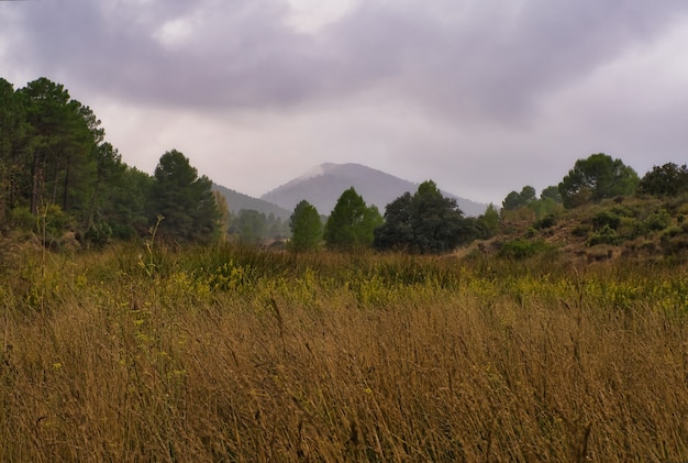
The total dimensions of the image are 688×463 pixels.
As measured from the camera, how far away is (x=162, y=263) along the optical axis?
24.9 ft

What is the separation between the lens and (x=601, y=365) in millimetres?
3191

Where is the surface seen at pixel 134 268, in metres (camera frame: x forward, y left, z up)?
(7.51, 3.39, -0.61)

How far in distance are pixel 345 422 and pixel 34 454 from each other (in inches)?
62.2

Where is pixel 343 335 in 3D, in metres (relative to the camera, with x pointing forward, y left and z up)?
(3.78, 0.00, -0.85)

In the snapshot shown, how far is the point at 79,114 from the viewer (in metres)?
38.7

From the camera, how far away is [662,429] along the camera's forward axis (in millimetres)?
2459

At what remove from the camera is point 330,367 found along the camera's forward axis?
9.32ft

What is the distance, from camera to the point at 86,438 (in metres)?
2.10

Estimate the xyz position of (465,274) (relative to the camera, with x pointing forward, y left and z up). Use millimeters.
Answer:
(8500, -2228, -786)

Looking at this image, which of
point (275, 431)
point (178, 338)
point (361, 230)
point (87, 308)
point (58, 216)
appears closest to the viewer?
point (275, 431)

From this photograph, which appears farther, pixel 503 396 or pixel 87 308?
pixel 87 308

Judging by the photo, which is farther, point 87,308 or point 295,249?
point 295,249

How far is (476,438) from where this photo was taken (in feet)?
7.67

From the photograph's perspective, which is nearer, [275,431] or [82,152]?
[275,431]

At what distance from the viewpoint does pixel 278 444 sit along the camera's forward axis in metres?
2.36

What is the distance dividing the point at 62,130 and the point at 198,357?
128 ft

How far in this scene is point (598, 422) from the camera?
2.38 metres

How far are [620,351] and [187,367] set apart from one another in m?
3.18

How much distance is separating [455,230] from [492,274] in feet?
77.2

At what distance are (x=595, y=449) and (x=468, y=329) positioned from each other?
1951 mm

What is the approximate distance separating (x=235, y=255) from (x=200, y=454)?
6.36m

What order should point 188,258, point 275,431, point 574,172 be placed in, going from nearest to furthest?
point 275,431 → point 188,258 → point 574,172
